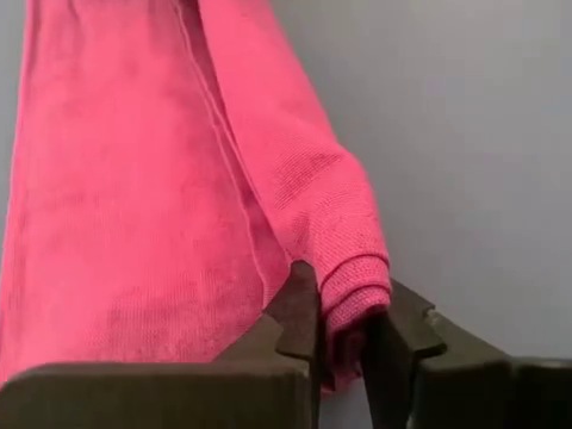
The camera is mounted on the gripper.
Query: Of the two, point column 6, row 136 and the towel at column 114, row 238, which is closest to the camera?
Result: The towel at column 114, row 238.
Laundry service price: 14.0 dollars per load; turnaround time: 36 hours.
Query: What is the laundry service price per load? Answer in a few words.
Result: 14.0 dollars per load
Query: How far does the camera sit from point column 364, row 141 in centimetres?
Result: 15.1 centimetres.
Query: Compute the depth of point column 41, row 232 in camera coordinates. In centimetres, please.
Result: 13.7 centimetres.
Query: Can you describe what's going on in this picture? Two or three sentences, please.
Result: A pinkish-red cloth lies on a plain grey surface, with its right side folded over. Dark gripper fingers at the bottom of the view are around a bunched-up part of the cloth.
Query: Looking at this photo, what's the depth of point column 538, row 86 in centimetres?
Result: 16.2 centimetres.
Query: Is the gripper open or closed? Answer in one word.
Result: Closed
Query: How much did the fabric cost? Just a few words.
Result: Can't tell from the photo.
